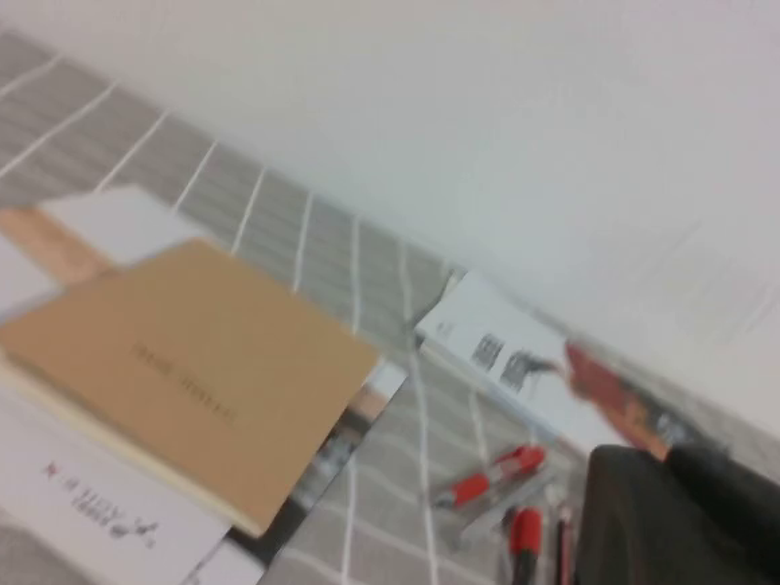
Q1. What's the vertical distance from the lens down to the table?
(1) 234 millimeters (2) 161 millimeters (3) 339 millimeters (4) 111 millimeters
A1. 1

